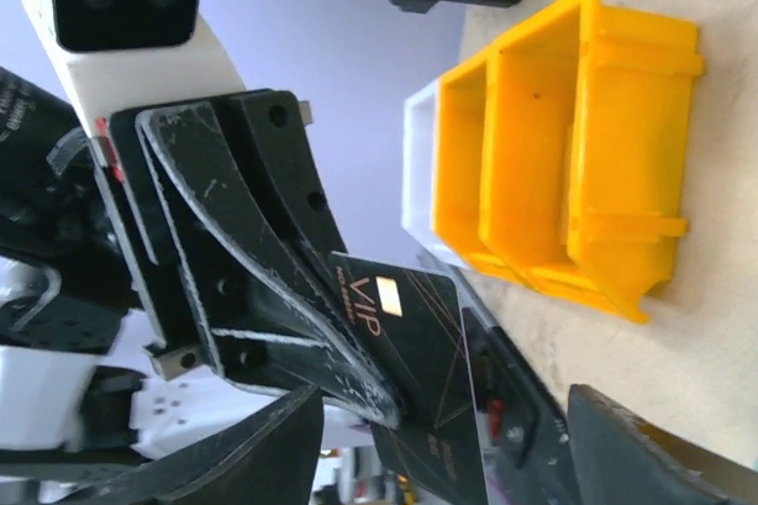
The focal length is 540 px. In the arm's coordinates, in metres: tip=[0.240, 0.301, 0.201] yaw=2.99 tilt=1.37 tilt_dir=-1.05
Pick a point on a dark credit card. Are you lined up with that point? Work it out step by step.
Dark credit card: pixel (400, 301)
Spot straight below the gripper: (460, 398)
Gap right in the image ≈ -0.006 m
Gap up in the image ≈ 0.027 m
Image right, in the arm's axes = (cos(yaw), sin(yaw)) = (cos(2.99), sin(2.99)) = (-0.989, 0.151)
Image up, in the arm's axes = (-sin(yaw), cos(yaw)) = (-0.151, -0.989)
Move = gap right × image right + gap up × image up = -0.006 × (-0.989, 0.151) + 0.027 × (-0.151, -0.989) = (0.002, -0.028) m
Goal = tip + move = (0.240, 0.301) + (0.002, -0.028) = (0.242, 0.273) m
Distance to move = √(0.002² + (-0.028)²) = 0.028 m
Lined up (within 0.02 m)? 0.028 ≥ 0.02, so no
